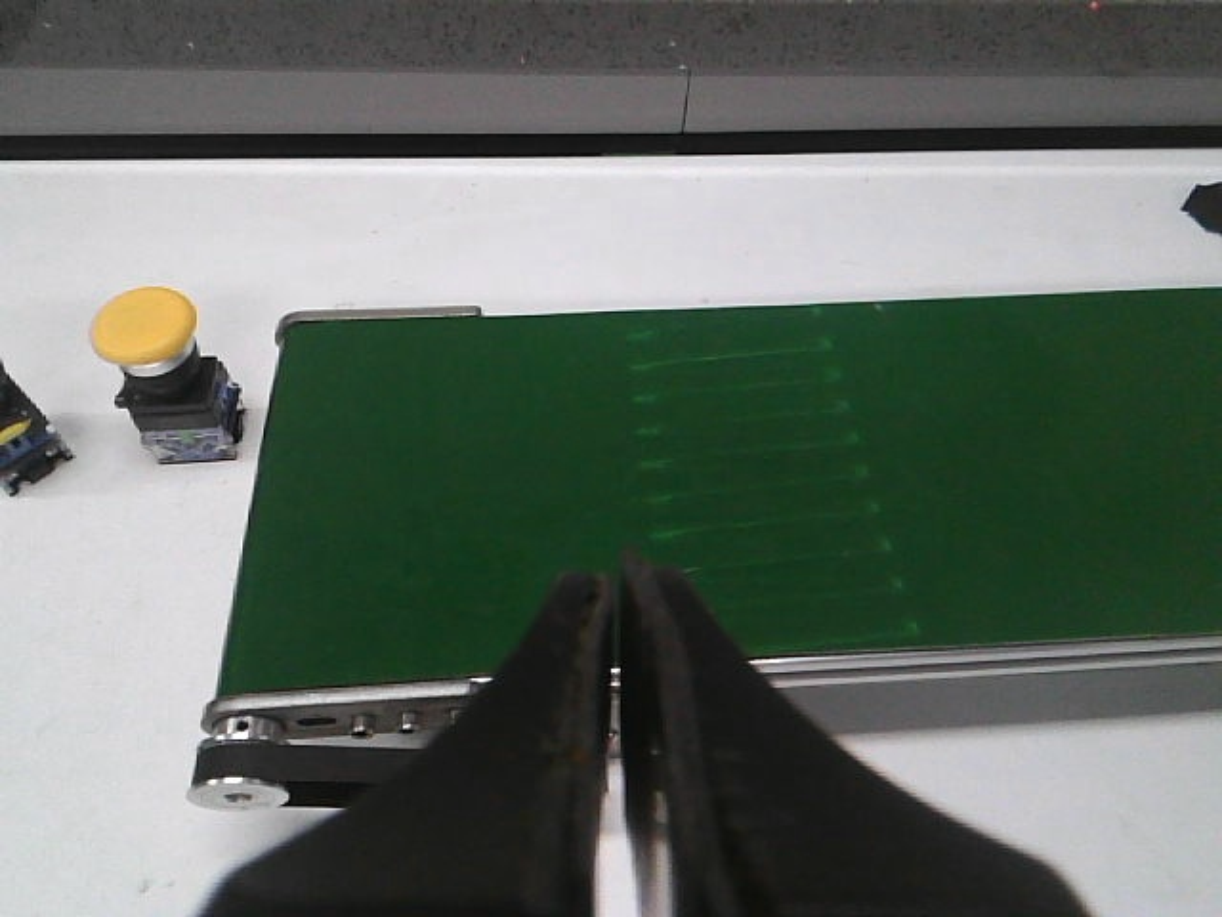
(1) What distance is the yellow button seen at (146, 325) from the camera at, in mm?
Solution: Approx. 359 millimetres.
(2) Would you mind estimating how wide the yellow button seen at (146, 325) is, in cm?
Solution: Approx. 3.7 centimetres.
